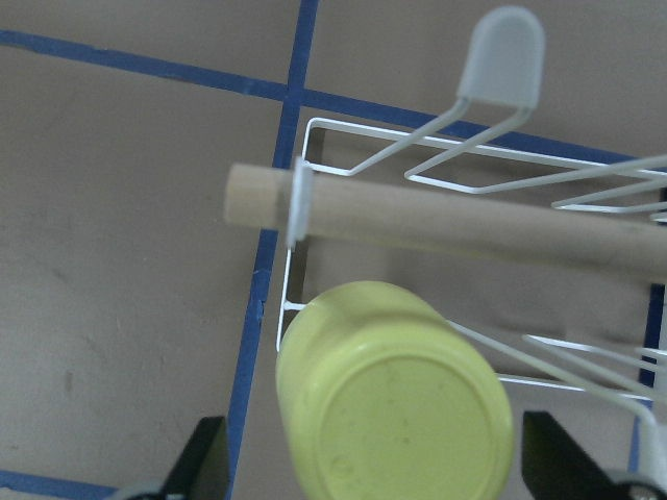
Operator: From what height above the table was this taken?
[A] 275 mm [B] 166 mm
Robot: A
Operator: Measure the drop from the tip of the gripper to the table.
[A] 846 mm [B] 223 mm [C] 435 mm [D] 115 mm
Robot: D
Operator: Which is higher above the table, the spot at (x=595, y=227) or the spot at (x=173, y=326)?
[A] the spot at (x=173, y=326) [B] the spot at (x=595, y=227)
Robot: B
